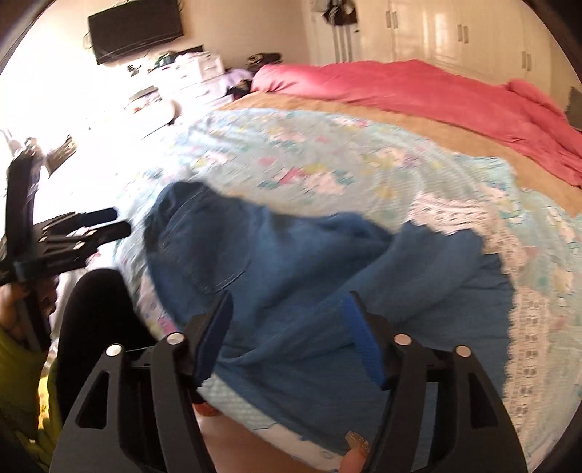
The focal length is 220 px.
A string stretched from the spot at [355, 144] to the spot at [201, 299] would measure 39 cm.
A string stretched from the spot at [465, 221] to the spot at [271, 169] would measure 31 cm.
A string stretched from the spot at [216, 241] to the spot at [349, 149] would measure 30 cm.
